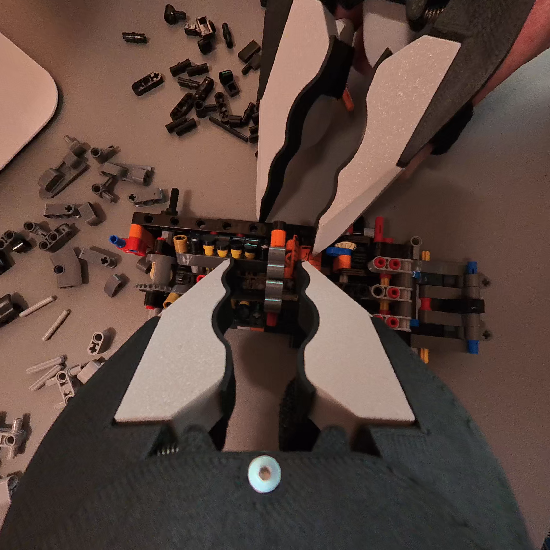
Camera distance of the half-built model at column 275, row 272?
0.126 m

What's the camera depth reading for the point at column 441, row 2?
0.103 m

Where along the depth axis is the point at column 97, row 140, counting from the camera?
0.195 m

